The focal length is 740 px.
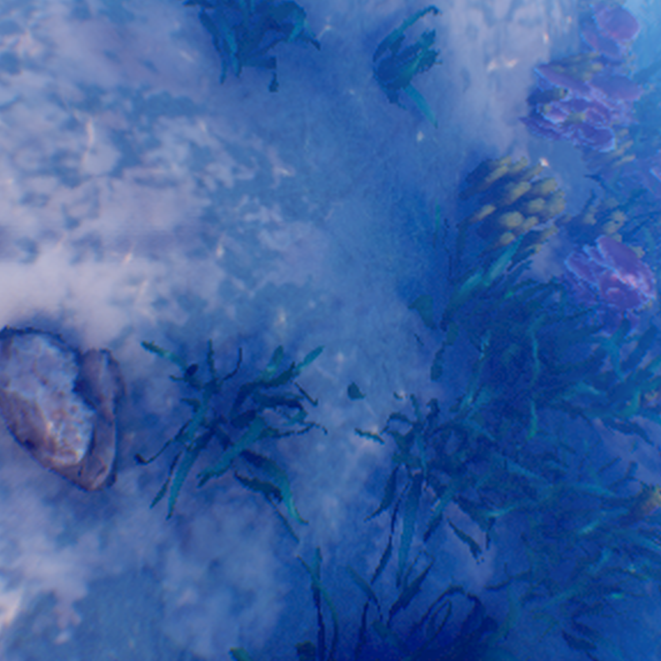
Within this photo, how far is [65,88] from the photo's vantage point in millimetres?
6053

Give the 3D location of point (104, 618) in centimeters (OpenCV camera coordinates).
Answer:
(-151, 190, 544)

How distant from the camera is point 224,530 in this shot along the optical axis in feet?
19.6

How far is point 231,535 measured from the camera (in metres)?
5.98

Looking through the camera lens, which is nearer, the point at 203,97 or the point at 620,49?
the point at 203,97

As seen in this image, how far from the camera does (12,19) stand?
618cm

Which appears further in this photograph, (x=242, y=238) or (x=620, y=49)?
(x=620, y=49)

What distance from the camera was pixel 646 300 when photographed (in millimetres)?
8984

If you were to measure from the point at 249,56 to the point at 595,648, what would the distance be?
240 inches

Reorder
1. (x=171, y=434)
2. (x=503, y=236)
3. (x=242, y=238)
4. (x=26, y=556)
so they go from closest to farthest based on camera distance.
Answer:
(x=26, y=556), (x=171, y=434), (x=242, y=238), (x=503, y=236)

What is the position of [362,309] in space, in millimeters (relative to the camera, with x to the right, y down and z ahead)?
(329, -241, 7161)

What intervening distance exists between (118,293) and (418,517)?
10.3ft

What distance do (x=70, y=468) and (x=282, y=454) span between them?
67.4 inches

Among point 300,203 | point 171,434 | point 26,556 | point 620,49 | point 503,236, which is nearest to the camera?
point 26,556

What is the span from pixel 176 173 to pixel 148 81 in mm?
954

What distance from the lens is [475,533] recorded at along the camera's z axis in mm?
6717

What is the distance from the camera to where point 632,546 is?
7091 millimetres

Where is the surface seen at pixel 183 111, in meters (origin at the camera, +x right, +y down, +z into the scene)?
(-1.36, -2.06, 6.72)

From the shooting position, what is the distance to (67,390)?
5.43 metres

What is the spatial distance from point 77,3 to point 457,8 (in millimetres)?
4231

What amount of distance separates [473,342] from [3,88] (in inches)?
183

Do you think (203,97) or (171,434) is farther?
(203,97)

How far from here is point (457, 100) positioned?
843 cm
